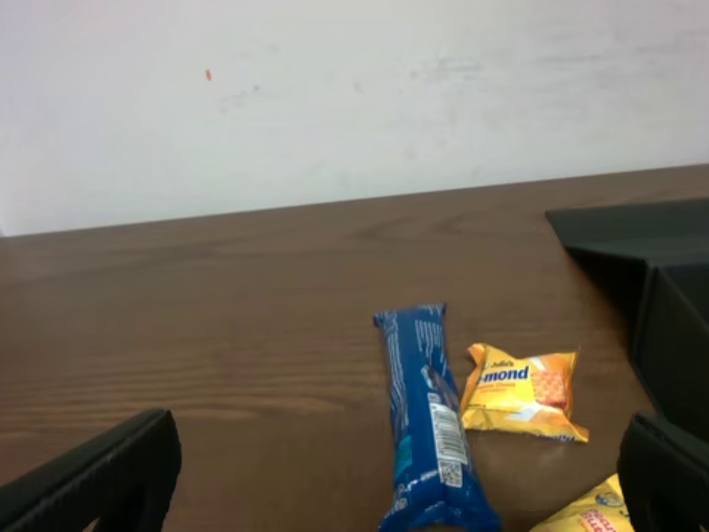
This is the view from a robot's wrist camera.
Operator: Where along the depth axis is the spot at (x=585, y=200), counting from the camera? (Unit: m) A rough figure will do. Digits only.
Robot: 0.52
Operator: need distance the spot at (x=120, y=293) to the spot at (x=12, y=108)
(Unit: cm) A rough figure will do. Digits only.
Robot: 29
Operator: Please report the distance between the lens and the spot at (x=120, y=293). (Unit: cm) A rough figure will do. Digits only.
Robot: 50
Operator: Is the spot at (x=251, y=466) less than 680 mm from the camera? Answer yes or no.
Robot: yes
